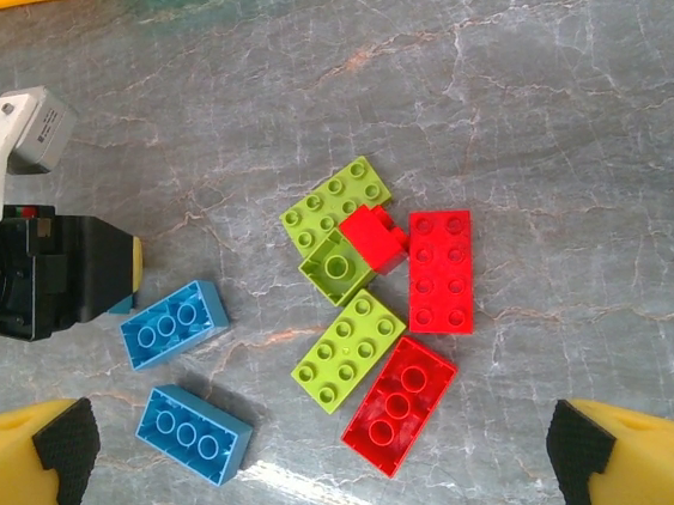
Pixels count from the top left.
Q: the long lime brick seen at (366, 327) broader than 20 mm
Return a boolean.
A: True
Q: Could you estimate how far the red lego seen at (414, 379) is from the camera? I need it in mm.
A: ~240 mm
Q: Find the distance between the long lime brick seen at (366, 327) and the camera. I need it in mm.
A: ~251 mm
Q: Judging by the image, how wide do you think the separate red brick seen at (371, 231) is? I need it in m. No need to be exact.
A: ~0.04 m
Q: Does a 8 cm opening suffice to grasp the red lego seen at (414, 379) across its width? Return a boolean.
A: True
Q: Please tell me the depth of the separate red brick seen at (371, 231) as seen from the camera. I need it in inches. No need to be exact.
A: ~10 in
